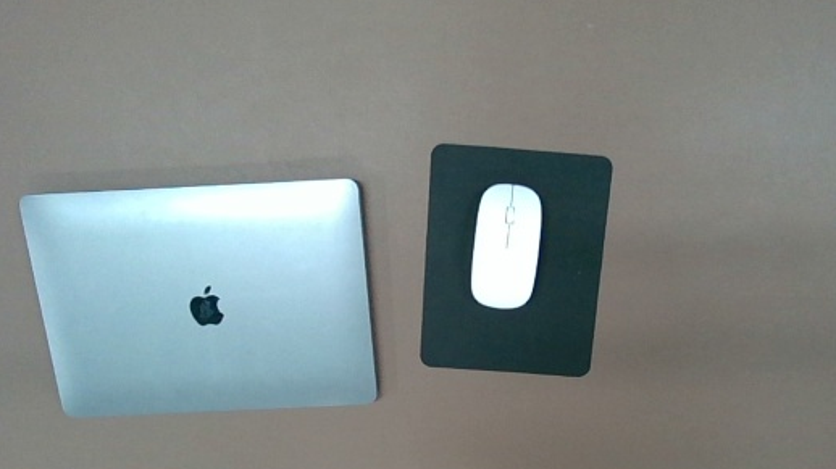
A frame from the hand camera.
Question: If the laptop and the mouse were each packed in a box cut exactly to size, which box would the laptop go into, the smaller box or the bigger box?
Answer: the bigger box

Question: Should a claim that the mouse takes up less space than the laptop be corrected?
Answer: no

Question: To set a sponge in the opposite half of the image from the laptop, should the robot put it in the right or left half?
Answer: right

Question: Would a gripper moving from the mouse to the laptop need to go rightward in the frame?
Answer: no

